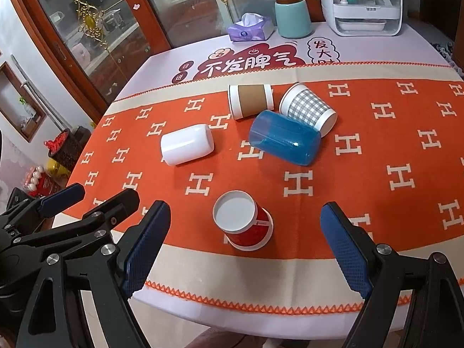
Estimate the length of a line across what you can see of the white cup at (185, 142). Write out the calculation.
True size: about 6.2 cm
Edges: (181, 129), (191, 160)
Size in the image = sqrt((191 - 181)^2 + (160 - 129)^2) = 33 px
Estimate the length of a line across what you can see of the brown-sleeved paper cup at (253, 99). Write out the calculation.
True size: about 8.6 cm
Edges: (229, 103), (272, 97)
Size in the image = sqrt((272 - 229)^2 + (103 - 97)^2) = 43 px
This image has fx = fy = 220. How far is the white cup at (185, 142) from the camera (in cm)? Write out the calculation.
Distance = focal length * true size / size in the image = 220 * 6.2 / 33 = 41.3 cm
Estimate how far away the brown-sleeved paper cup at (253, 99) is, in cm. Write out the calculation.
Distance = focal length * true size / size in the image = 220 * 8.6 / 43 = 44.0 cm
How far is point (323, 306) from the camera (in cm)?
21.5
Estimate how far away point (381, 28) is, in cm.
52.8
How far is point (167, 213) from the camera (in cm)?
11.1
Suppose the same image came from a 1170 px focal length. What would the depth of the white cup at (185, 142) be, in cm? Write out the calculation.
Distance = focal length * true size / size in the image = 1170 * 6.2 / 33 = 219.8 cm
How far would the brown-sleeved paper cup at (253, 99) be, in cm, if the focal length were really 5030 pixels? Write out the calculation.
Distance = focal length * true size / size in the image = 5030 * 8.6 / 43 = 1006.0 cm
